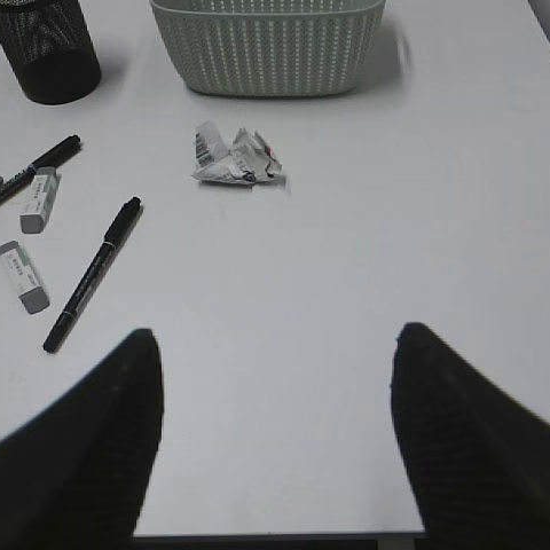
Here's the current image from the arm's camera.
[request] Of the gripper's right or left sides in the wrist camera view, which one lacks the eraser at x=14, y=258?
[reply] Right.
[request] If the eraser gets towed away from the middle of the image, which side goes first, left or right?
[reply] Left.
